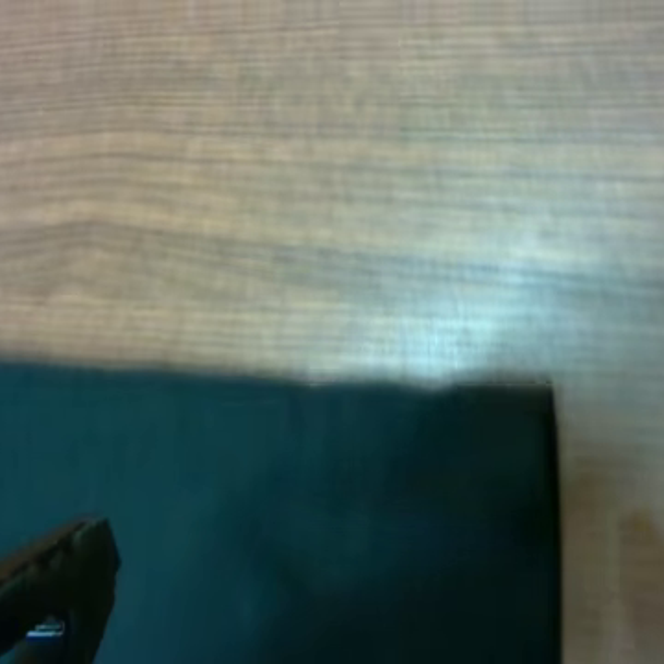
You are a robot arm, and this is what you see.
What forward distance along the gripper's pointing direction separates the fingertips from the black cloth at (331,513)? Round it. Roughly 0.04 m
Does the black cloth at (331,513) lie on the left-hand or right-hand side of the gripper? Left
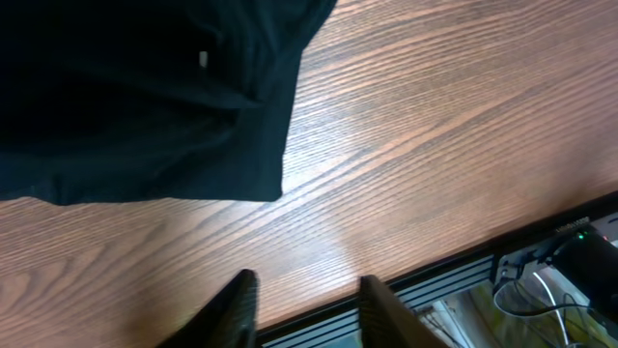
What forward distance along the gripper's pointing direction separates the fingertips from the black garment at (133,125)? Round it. Roughly 0.12 m
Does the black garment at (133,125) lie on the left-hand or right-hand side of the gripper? Left
